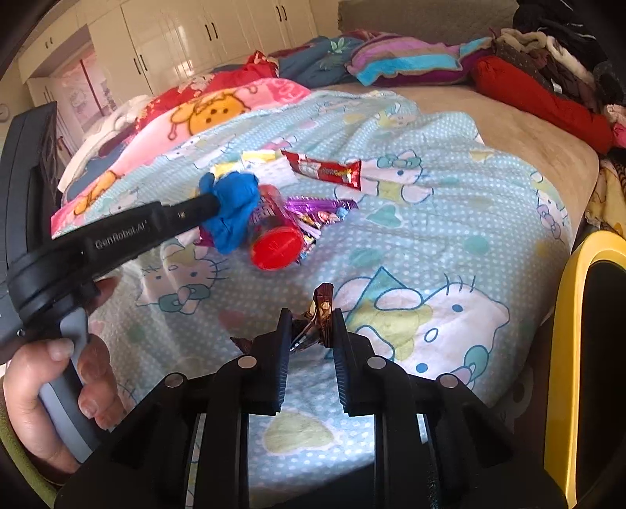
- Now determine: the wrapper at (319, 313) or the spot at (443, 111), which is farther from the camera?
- the spot at (443, 111)
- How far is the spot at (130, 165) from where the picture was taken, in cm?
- 45.5 cm
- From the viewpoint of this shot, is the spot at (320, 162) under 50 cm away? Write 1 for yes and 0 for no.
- 1
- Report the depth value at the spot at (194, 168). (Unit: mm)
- 339 mm
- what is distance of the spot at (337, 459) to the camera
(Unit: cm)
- 9.8 cm
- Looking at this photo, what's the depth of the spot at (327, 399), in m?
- 0.109 m
